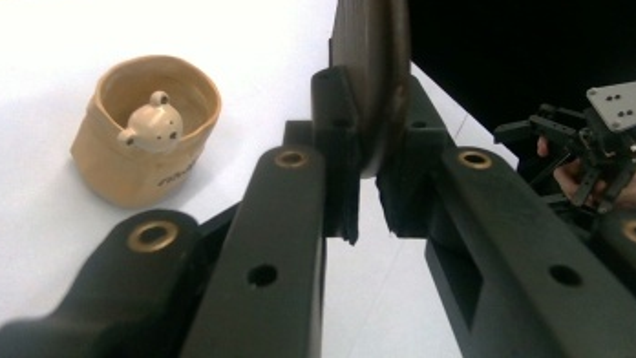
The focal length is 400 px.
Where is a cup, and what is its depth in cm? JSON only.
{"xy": [145, 134], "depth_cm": 20.9}
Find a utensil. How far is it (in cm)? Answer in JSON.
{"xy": [368, 30], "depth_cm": 8.0}
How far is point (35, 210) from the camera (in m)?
0.247
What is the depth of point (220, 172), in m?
0.330
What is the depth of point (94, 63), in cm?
32.5
